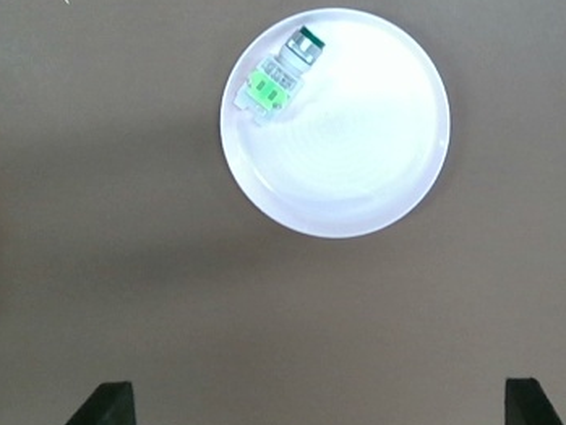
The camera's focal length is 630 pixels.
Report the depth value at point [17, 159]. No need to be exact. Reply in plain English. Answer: It's about 563 mm away.
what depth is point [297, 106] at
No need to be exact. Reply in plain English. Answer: That's 513 mm.
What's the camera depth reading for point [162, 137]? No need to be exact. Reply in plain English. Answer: The camera is 539 mm from point [162, 137].
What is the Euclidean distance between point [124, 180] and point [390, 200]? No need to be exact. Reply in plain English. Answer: roughly 227 mm
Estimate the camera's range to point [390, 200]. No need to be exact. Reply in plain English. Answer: It's roughly 518 mm from the lens.
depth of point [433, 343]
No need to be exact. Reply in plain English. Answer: Its depth is about 552 mm.
